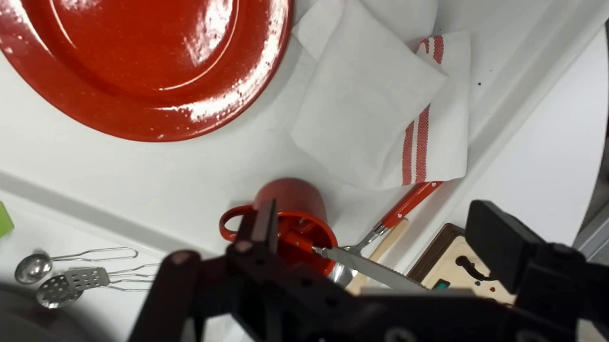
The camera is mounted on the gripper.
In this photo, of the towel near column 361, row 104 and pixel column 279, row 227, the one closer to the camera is the towel near column 361, row 104.
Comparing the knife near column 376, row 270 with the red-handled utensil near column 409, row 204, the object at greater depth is the red-handled utensil.
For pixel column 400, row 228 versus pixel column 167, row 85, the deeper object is pixel column 400, row 228.
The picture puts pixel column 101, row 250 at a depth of 41.2 cm.
